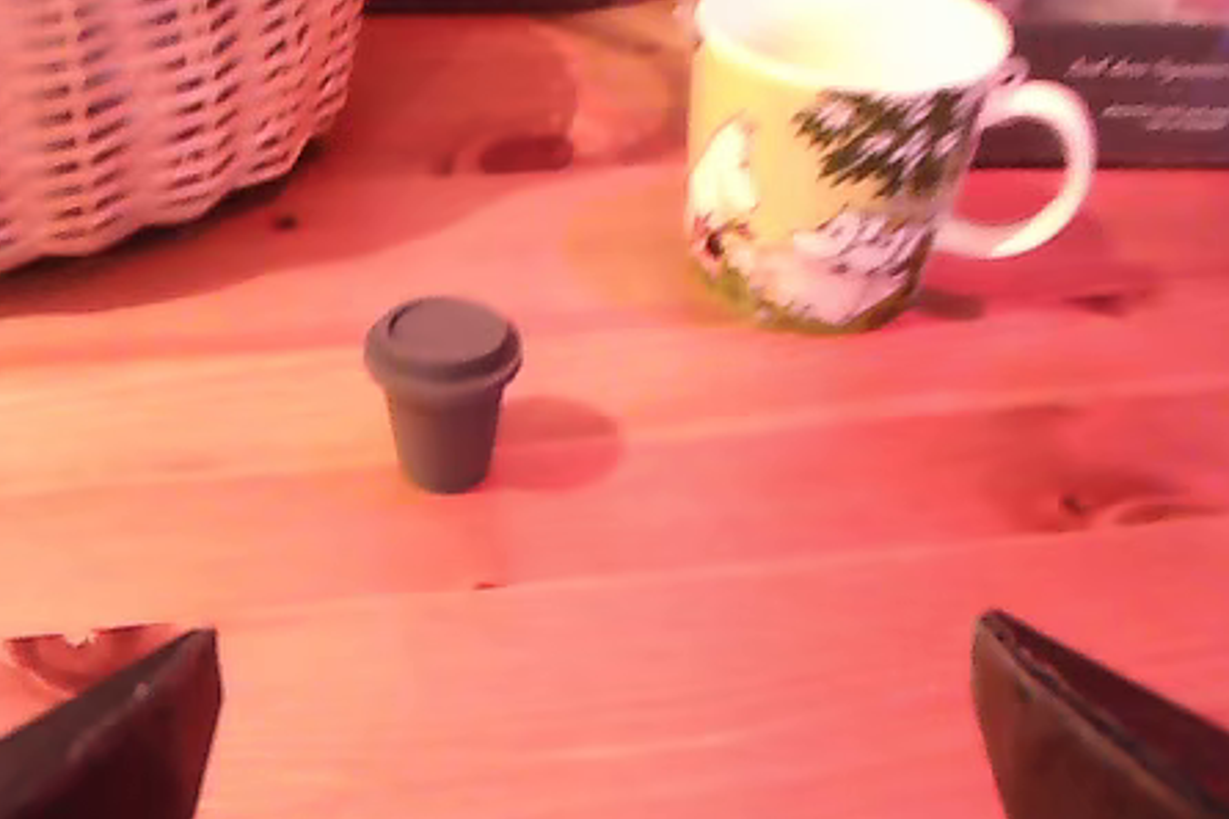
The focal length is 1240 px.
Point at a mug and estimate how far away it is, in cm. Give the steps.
Position in the image: (841, 144)
Opposite edges: (690, 139), (1094, 156)
Size in pixels = √((1094 − 690)² + (156 − 139)²) = 404 px
Real size ≈ 10.6 cm
Depth = focal length × real size ÷ size in pixels = 1240 × 10.6 ÷ 404 = 32.5 cm
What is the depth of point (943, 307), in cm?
36.9
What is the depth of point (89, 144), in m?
0.330
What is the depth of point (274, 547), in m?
0.283
